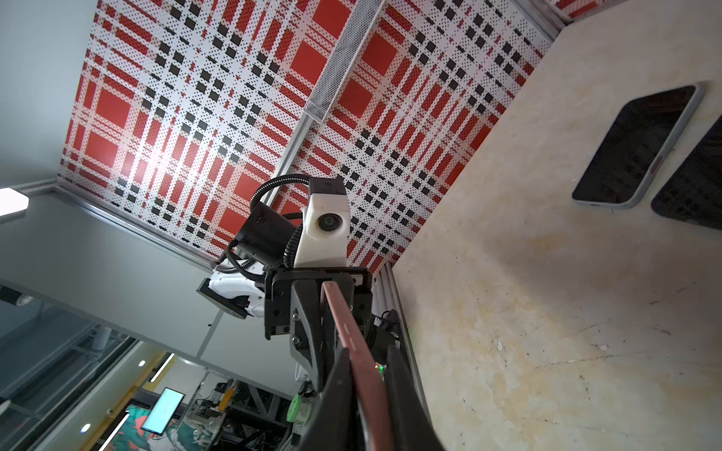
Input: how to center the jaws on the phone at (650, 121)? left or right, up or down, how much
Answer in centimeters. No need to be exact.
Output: Roughly 35 cm to the right and 5 cm up.
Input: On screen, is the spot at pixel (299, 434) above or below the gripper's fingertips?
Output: In the image, the spot at pixel (299, 434) is below the gripper's fingertips.
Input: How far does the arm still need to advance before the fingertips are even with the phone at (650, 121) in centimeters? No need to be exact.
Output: The phone at (650, 121): 26 cm.
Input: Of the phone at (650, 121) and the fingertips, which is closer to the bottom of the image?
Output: The fingertips are closer to the bottom edge than the phone at (650, 121).
